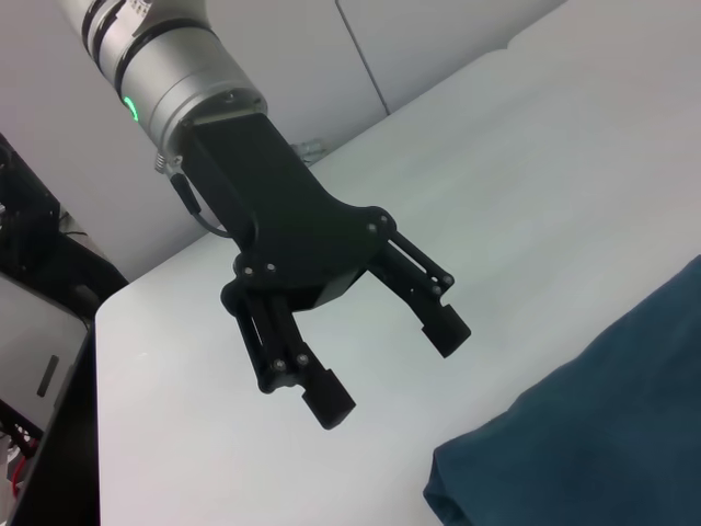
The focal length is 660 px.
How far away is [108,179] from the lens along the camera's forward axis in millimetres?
755

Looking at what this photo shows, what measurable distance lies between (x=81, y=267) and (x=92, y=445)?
1207 millimetres

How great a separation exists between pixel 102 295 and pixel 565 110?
153.1cm

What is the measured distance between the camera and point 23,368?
1.830m

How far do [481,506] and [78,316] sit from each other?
5.796ft

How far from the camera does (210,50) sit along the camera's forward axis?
0.319 m

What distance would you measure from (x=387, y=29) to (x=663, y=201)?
454 mm

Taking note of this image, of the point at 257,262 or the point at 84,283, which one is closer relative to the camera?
the point at 257,262

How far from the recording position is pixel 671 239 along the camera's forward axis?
1.471 feet

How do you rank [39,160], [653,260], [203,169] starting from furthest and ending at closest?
1. [39,160]
2. [653,260]
3. [203,169]

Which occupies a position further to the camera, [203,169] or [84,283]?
[84,283]

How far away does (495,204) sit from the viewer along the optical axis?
1.901ft

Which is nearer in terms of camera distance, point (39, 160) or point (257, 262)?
point (257, 262)

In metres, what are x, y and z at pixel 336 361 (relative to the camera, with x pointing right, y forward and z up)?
(-0.016, 0.518, -0.074)

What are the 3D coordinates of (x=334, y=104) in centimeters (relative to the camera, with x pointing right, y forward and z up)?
(-2.8, 83.5, 20.4)

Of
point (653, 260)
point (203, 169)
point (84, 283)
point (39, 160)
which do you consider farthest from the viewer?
point (84, 283)

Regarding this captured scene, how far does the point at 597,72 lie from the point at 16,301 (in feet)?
5.168

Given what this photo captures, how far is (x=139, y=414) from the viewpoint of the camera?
23.25 inches

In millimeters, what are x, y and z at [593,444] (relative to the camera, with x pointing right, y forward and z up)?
(113, 321, -86)

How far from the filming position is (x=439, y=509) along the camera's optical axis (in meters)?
0.332

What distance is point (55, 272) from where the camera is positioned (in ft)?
5.749

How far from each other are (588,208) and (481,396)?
0.185 meters

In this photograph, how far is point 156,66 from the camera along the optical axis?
0.308 meters
